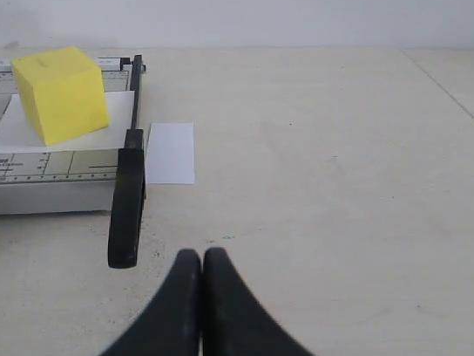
Question: To centre the paper @ (15,136) by extending the frame, which side should I extend, right or left?
A) right
B) left
Answer: B) left

Question: To tow the cube @ (59,82) closer to the centre of the photo, which side of it should the rope be tied to, right or left?
A) right
B) left
Answer: A) right

